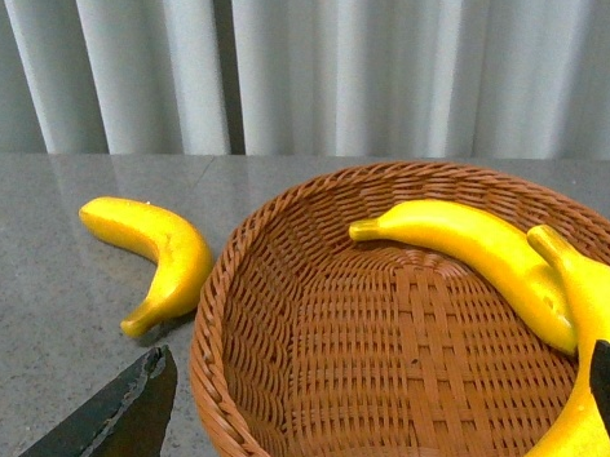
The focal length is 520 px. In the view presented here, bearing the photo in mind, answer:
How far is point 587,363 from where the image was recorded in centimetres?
24.8

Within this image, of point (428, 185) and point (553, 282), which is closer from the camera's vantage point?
point (553, 282)

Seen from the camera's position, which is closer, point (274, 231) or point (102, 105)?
point (274, 231)

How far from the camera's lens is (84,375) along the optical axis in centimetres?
31.6

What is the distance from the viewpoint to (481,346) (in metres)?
0.311

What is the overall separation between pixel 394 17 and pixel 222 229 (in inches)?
12.71

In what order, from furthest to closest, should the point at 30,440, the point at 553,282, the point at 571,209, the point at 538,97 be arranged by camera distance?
the point at 538,97 → the point at 571,209 → the point at 553,282 → the point at 30,440

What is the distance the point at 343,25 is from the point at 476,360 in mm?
419

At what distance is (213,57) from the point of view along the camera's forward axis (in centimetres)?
60.9

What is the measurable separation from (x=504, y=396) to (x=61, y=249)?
14.63 inches

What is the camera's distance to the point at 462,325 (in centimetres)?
32.9

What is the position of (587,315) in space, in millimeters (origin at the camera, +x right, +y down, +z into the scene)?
(149, 46, 263)

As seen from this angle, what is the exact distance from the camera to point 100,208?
442 millimetres

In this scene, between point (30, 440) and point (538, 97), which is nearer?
point (30, 440)

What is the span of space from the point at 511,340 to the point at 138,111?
52.6cm

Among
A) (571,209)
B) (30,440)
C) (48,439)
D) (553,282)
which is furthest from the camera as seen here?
(571,209)

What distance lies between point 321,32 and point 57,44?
309 mm

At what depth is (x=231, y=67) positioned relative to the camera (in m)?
0.627

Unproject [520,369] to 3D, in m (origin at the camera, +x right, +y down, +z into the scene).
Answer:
(0.126, 0.083, 0.292)

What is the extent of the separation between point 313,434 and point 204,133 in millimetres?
472

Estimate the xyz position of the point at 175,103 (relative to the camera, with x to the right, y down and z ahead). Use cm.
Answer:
(-16.5, -15.9, 66.6)

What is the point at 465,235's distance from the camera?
36.8 centimetres

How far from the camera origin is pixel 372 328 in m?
0.329
